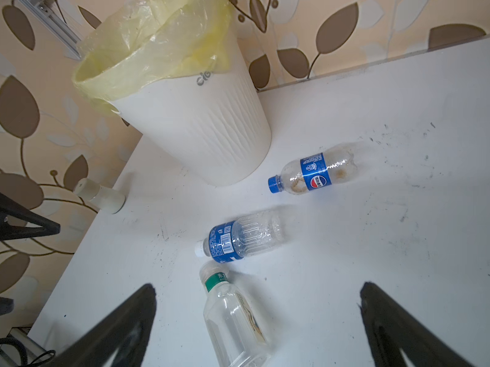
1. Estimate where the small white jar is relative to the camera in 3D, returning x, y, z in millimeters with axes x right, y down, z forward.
(-438, 45, 570)
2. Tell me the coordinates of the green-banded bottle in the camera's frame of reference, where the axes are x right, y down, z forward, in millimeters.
(-34, 182, 285)
